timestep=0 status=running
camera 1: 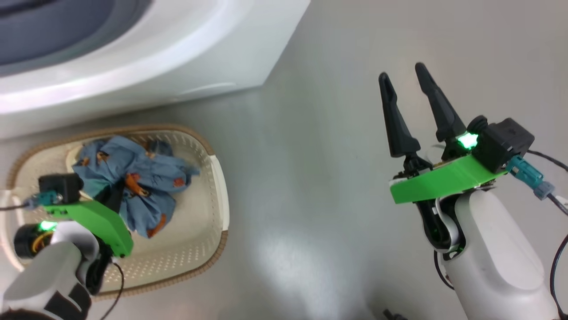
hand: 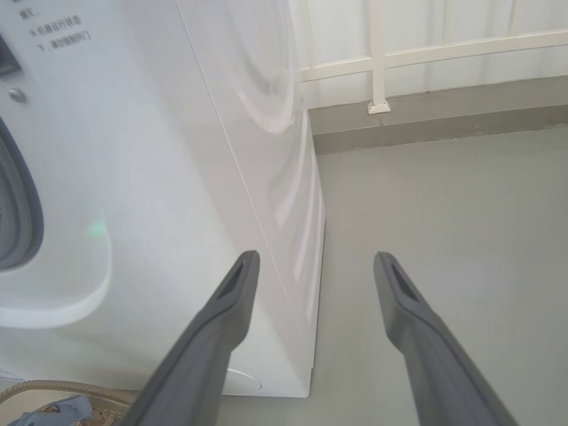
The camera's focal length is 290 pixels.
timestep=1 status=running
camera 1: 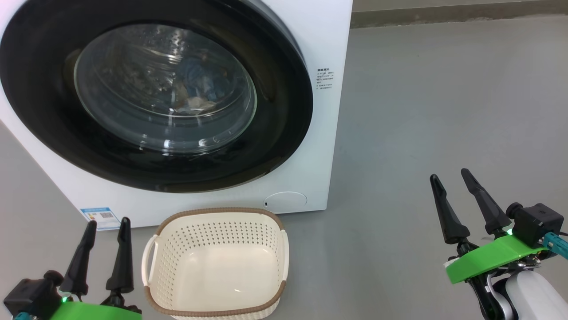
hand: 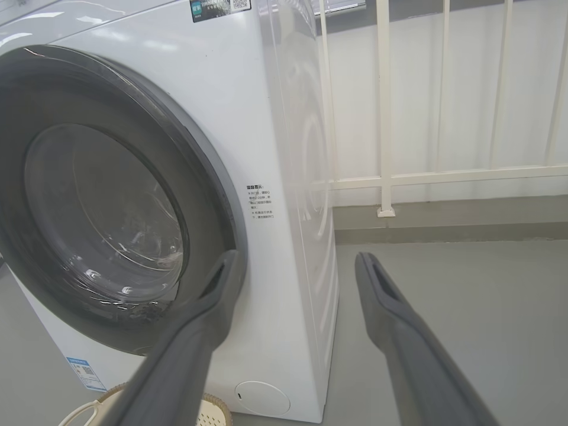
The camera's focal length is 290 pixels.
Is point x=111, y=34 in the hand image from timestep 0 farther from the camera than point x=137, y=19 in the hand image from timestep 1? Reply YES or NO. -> NO.
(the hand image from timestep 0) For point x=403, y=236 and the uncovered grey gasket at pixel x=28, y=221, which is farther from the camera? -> Point x=403, y=236.
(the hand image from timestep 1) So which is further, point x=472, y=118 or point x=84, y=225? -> Point x=472, y=118.
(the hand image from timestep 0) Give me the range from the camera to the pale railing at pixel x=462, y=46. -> 869 millimeters.
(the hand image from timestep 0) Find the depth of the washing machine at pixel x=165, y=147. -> 166 millimeters.
